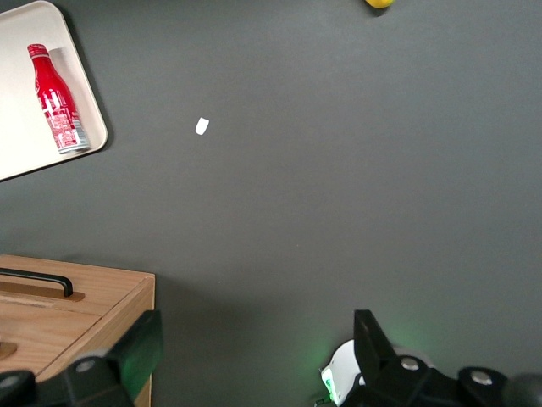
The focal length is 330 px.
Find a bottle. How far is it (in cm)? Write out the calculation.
Pixel: (53, 93)
Opposite edges: (35, 44), (74, 150)
Size in the image = √((74 − 35)² + (150 − 44)²) = 113 px
True size ≈ 19.0 cm
Depth = focal length × true size / size in the image = 330 × 19.0 / 113 = 55.5 cm
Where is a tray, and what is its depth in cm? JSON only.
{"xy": [27, 143], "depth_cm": 63.4}
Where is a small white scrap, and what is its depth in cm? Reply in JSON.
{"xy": [201, 125], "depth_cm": 61.1}
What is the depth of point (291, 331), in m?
0.691
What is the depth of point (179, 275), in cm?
67.4
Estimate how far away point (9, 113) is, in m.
0.624
